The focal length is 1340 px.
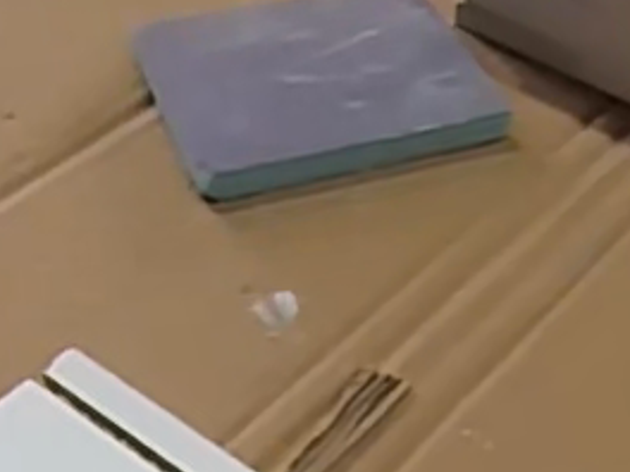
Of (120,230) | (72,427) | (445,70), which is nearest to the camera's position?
(72,427)

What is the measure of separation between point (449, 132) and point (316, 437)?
14.8 centimetres

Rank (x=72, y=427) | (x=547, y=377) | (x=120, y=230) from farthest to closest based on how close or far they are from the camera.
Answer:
(x=120, y=230) > (x=547, y=377) > (x=72, y=427)

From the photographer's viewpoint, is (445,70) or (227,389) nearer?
(227,389)

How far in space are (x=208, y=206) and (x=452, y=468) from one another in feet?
0.455

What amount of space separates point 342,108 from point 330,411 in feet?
0.451

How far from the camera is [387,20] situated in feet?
1.762

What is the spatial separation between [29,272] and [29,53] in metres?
0.126

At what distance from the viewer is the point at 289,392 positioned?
40.6cm

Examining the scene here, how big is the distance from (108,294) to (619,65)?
21.9 cm

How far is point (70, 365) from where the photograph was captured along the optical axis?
399 millimetres

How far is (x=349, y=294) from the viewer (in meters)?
0.441

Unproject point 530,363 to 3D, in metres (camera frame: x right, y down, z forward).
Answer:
(0.068, 0.040, 0.417)

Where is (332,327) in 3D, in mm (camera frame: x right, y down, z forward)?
(6, 30, 429)

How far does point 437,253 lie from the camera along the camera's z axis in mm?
458

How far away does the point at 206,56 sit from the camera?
0.517m

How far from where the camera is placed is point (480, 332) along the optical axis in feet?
1.405

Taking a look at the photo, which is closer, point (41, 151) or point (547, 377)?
point (547, 377)

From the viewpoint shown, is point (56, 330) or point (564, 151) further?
point (564, 151)

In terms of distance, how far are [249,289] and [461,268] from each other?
2.87 inches

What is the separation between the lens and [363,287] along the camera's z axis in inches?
17.47

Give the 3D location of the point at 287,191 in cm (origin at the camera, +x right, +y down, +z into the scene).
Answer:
(-1.0, -1.6, 47.6)

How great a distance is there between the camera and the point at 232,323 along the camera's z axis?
16.91 inches
